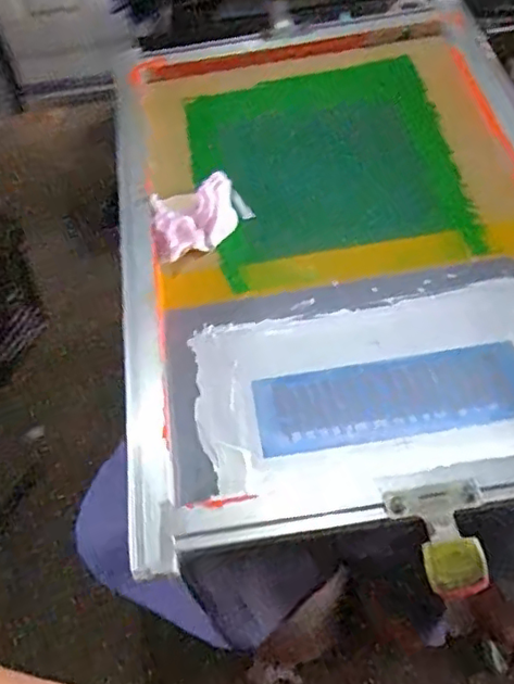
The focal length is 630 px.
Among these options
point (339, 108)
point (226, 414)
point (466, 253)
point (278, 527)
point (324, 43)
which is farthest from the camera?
point (324, 43)

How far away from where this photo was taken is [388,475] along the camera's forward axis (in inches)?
23.58

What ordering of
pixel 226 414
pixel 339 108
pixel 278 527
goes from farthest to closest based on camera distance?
pixel 339 108 > pixel 226 414 > pixel 278 527

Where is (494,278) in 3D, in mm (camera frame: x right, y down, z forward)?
(270, -73, 730)

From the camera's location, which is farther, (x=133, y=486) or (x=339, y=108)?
(x=339, y=108)

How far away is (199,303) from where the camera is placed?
72.9 centimetres

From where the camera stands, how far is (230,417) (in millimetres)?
659

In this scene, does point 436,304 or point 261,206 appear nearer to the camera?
point 436,304

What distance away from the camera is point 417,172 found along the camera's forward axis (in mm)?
818

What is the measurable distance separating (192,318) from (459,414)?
0.976 feet

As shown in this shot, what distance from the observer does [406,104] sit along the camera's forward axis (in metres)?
0.832

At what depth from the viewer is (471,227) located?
30.48 inches

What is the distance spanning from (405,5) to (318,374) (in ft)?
2.312

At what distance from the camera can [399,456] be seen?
616 mm

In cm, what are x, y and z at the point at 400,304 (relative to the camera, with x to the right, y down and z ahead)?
(16.1, -4.3, 72.1)

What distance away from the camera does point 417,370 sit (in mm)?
676

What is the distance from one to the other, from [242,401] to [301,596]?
0.908 ft

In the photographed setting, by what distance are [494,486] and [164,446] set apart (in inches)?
12.01

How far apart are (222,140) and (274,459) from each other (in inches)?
18.91

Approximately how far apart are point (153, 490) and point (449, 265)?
0.422 m

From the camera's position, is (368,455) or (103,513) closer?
(368,455)

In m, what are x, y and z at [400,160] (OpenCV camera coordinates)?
(0.189, -0.239, 0.829)

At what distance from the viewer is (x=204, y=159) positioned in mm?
878
